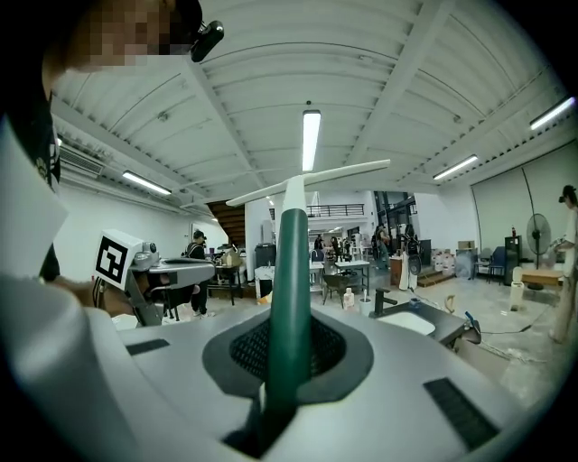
<question>Distance, the surface at (264,226) to the surface at (323,115)?</question>
<answer>3.74 m.</answer>
<question>Next: depth of the surface at (323,115) minus depth of the surface at (315,115).</question>
<answer>0.27 m.</answer>
<question>Find the distance between the surface at (363,284) and the camera.</question>
<answer>3.06 m.</answer>
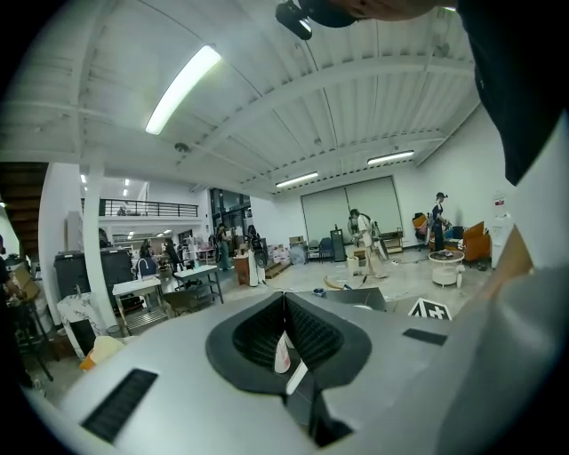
<question>Distance, the surface at (283,269) to the surface at (314,201)?</question>
<answer>2.64 m.</answer>
<question>Next: depth of the surface at (350,136) minus depth of the surface at (189,137).</question>
<answer>0.61 m.</answer>
<question>Find the distance between the surface at (384,150) and the camera.</question>
<answer>2.75 m.</answer>
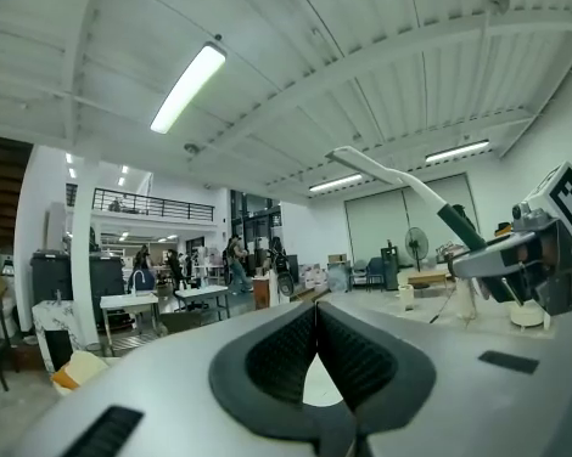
<question>Distance, the surface at (349,208) to the surface at (369,221)?</question>
<answer>0.67 m.</answer>
<question>Find the distance between the surface at (401,114) and the camera.</question>
<answer>1.94 m.</answer>
